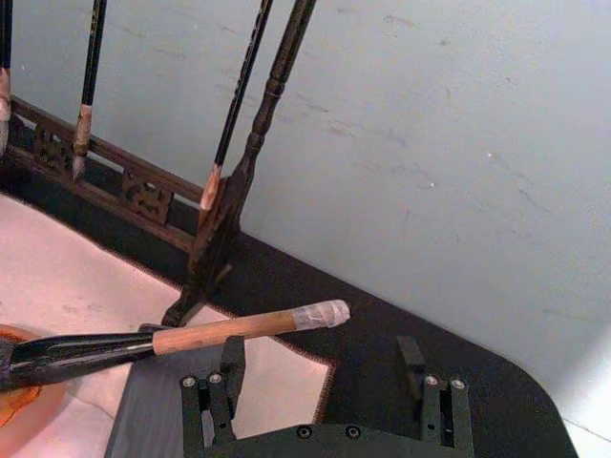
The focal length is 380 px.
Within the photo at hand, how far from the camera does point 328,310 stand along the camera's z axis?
22.4cm

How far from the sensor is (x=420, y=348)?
407 millimetres

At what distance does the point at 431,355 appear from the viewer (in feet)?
1.322

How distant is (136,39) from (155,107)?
0.079 metres

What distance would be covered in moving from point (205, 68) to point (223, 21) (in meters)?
0.055

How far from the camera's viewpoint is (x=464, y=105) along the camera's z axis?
0.376 metres

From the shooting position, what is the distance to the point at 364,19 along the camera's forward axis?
37.3cm

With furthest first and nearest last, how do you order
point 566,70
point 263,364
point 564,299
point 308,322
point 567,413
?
point 567,413 → point 564,299 → point 566,70 → point 263,364 → point 308,322

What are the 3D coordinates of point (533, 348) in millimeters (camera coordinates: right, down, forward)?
(277, 144, 448)

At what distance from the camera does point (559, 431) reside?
362 mm

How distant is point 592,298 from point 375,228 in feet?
0.814

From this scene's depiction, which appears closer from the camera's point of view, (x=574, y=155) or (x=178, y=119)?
(x=574, y=155)

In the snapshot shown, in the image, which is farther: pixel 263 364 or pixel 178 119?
pixel 178 119

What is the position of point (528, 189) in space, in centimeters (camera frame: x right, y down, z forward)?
(23.4, -4.2, 38.8)

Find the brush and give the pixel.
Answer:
(229,330)

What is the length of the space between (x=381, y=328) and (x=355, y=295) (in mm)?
54

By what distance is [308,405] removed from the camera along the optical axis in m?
0.291

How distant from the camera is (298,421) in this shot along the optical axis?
27.6 cm
